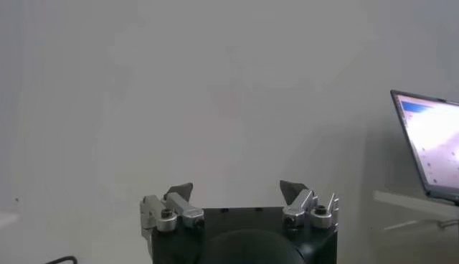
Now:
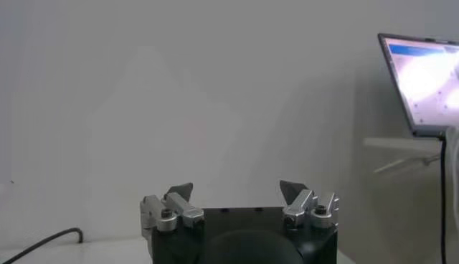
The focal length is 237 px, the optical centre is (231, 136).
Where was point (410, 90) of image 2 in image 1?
[423, 148]
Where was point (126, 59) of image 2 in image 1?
[148, 93]
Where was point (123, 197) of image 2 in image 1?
[124, 228]
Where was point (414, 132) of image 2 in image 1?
[427, 192]
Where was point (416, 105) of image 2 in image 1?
[429, 164]
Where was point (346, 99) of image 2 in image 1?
[357, 150]
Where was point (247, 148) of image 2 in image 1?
[254, 190]
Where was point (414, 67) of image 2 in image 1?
[426, 125]
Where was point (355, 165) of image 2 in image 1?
[364, 218]
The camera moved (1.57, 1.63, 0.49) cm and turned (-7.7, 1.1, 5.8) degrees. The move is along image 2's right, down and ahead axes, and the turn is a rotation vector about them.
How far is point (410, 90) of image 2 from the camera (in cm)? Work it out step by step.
Same point in image 1: (423, 148)
Lens distortion: small
With the camera's turn undone = (423, 148) rotated by (7.7, -1.1, -5.8) degrees = (416, 97)
Shift in y = 97 - 90 = 7 px, too small to triangulate
Estimated depth ≈ 52.3 cm
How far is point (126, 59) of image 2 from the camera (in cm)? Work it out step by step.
Same point in image 1: (148, 93)
Lens distortion: small
With the camera's turn undone = (148, 93) rotated by (7.7, -1.1, -5.8) degrees = (134, 68)
Shift in y = 68 - 59 = 9 px, too small to triangulate
Estimated depth ≈ 49.4 cm
